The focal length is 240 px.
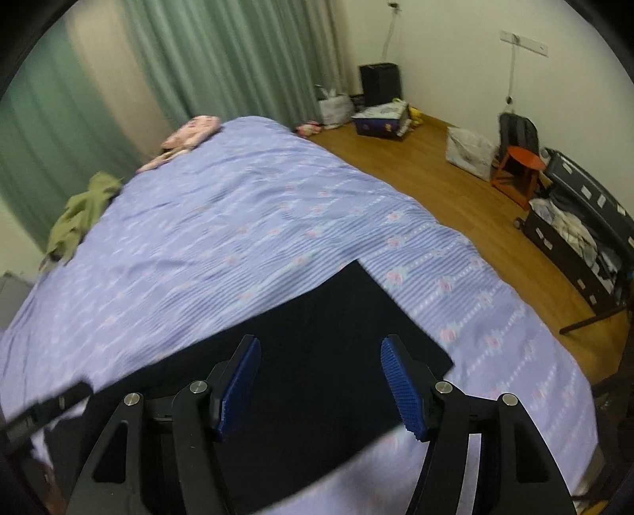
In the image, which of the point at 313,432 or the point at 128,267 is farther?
the point at 128,267

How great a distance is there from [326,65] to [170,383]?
2.376m

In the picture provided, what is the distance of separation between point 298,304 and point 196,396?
0.782 feet

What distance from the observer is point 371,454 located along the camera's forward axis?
0.191 m

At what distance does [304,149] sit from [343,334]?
1.643 ft

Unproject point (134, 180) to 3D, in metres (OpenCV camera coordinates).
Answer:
(-0.868, -0.433, 0.834)

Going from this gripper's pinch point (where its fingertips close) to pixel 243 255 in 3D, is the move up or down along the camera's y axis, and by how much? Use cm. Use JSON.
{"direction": "up", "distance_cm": 6.4}

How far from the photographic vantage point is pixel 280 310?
30.4 cm

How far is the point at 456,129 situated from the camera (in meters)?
1.138

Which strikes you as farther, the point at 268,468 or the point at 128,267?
the point at 128,267

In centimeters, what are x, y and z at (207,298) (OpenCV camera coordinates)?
(-17.1, 3.9, 33.9)

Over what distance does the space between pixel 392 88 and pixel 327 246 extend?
2.043 meters

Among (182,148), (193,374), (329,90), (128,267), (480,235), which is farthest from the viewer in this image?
(329,90)

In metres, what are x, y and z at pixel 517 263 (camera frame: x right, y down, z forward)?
(0.863, -0.041, 0.819)

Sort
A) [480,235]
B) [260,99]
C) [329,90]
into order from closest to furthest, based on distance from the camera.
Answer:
[480,235] < [260,99] < [329,90]

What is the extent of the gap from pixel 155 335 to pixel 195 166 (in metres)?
0.603

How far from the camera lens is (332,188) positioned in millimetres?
458

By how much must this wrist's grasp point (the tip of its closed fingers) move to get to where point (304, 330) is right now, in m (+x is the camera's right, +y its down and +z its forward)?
(-0.021, 0.031, 0.153)

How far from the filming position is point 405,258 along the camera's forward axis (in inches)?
12.80

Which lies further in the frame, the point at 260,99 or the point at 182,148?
the point at 260,99

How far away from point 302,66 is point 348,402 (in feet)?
7.261

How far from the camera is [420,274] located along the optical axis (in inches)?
12.04

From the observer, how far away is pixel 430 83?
1.342 metres

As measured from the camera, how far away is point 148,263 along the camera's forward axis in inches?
16.30

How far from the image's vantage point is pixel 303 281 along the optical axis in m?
0.327

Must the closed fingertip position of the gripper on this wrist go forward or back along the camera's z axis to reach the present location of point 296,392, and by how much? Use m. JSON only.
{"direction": "forward", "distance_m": 0.112}

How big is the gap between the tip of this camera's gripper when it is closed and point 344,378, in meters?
0.138
